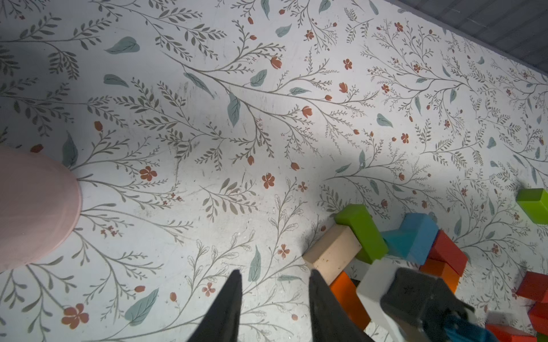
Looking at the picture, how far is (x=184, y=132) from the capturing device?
21.1 cm

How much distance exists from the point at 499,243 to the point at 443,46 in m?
0.350

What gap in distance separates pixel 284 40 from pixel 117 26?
194mm

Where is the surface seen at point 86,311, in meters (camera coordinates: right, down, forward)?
(-0.162, 0.114, 0.165)

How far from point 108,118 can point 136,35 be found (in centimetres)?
9.4

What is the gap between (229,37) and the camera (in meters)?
0.243

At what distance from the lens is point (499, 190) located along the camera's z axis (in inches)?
13.79

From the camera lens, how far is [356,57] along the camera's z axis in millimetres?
300

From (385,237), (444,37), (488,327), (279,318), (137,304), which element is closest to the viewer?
(137,304)

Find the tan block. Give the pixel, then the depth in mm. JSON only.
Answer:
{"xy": [331, 254], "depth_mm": 207}

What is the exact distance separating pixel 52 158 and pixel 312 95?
28.5 cm

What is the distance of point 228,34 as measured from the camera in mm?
243

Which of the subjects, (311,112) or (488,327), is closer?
(311,112)

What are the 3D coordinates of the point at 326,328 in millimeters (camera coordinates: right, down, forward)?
(18, 51, 66)

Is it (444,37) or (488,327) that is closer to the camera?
(488,327)

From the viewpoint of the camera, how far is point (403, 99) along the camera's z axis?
0.315 meters

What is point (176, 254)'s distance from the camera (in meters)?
0.191

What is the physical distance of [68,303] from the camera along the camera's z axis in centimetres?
16.3
